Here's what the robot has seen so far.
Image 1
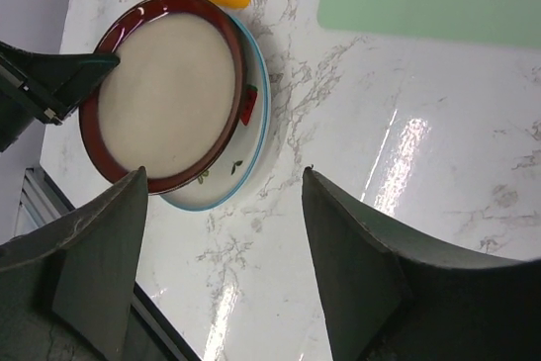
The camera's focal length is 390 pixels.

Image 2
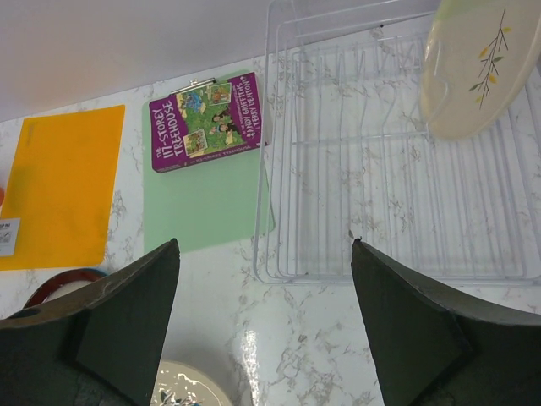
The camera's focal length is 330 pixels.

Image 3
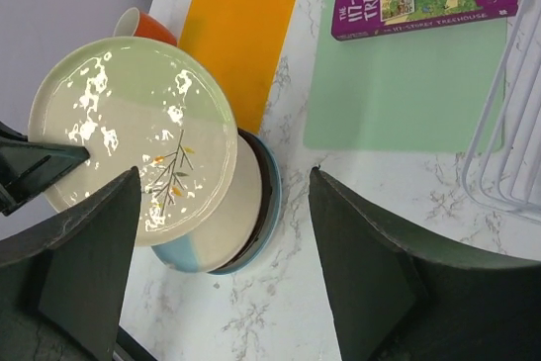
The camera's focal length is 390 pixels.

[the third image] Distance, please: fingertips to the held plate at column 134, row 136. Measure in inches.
Around 10.2 inches to the held plate at column 134, row 136.
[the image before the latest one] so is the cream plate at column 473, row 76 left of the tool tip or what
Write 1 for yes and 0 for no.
0
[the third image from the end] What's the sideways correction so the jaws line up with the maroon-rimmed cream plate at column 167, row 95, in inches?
My estimate is 2.3 inches to the left.
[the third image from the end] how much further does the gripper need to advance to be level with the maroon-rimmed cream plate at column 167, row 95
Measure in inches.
7.6 inches.
